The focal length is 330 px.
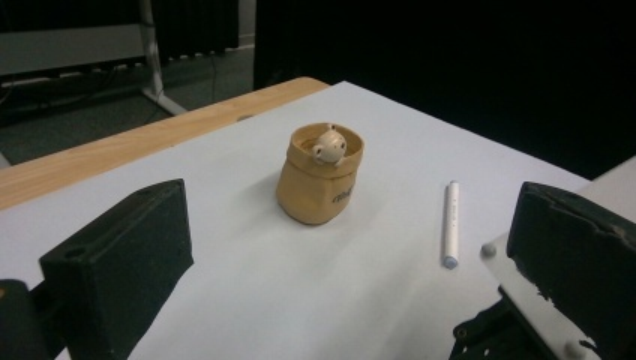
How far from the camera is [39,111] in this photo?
152.2cm

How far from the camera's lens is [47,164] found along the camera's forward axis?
372 millimetres

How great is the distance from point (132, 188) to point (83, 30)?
59.18 inches

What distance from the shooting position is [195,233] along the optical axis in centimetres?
30.1

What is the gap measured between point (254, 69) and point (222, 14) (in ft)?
3.451

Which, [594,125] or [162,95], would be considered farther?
[162,95]

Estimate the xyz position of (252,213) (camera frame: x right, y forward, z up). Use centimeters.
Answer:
(-6.7, 33.4, -3.4)

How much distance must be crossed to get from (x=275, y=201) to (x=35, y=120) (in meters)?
1.683

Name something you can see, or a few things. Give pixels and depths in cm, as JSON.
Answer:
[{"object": "tan fabric pouch", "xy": [318, 176], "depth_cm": 29.8}]

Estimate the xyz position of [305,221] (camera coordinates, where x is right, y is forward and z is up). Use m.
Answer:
(-0.013, 0.325, -0.040)

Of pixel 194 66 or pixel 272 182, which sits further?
pixel 194 66

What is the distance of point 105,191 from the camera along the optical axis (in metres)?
0.325

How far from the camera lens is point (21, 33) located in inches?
49.62

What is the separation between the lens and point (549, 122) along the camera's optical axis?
984 millimetres

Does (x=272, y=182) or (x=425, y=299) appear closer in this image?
(x=425, y=299)

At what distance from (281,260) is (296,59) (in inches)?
55.35

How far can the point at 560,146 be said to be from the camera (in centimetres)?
98.7

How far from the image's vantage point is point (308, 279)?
0.920ft
